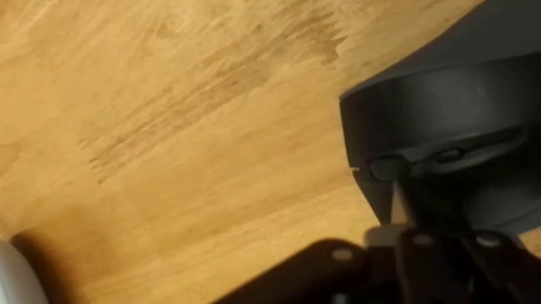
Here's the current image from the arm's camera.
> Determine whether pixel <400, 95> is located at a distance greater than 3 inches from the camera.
yes
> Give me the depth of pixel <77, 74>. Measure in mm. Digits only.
258
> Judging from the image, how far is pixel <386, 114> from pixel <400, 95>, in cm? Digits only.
0.8
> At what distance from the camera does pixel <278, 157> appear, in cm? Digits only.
22.5
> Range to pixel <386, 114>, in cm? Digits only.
17.5
